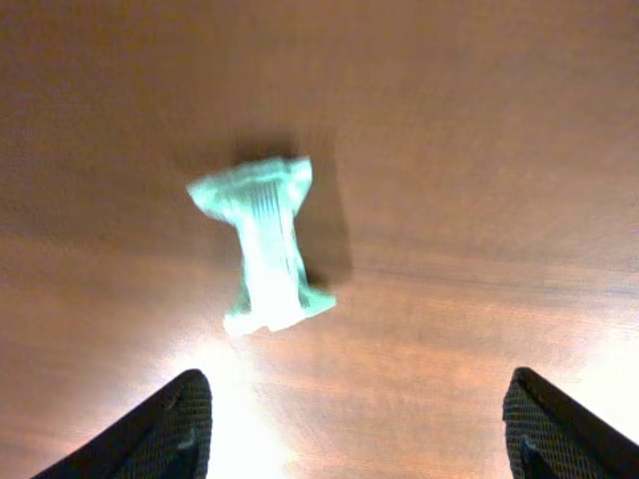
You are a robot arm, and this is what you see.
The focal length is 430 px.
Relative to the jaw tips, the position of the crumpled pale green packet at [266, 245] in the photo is higher.
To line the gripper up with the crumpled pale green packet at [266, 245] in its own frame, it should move 0.069 m to the left and 0.052 m down.
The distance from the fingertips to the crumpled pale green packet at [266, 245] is 0.195 m.
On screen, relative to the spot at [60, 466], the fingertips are higher.
